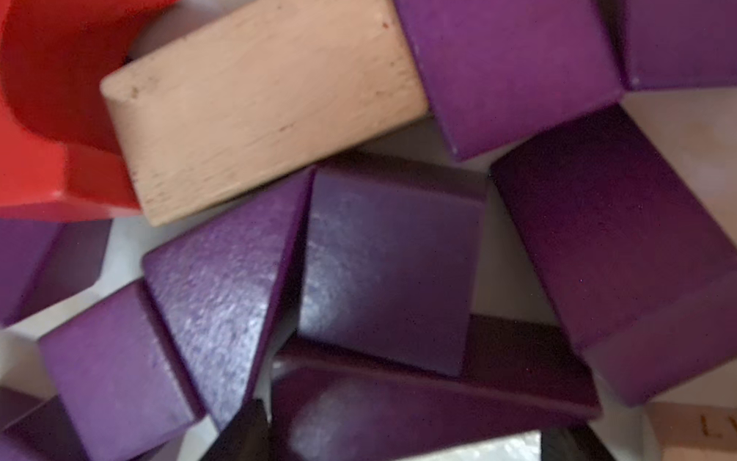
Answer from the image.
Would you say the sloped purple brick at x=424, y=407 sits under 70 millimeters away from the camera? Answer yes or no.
No.
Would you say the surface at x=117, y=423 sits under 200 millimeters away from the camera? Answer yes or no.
Yes.
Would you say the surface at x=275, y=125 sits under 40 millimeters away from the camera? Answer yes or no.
No.
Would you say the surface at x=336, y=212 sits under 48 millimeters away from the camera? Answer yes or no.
No.
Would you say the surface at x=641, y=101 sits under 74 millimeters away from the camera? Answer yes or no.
No.
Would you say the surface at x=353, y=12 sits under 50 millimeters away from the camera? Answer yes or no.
No.
